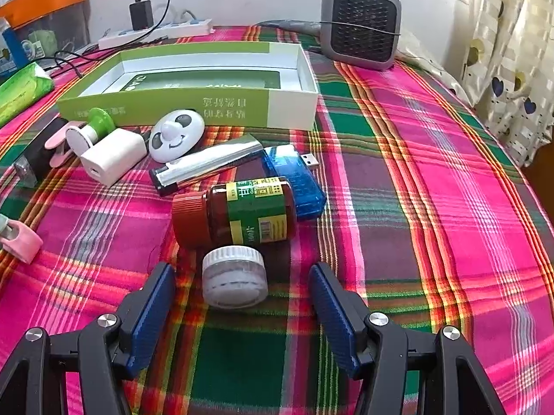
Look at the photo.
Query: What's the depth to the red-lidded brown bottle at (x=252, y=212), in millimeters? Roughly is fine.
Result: 116 mm
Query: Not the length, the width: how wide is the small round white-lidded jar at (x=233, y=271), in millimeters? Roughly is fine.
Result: 26 mm
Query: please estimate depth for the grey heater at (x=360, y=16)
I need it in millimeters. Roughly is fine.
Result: 272 mm
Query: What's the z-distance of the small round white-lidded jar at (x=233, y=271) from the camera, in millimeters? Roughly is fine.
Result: 101 mm
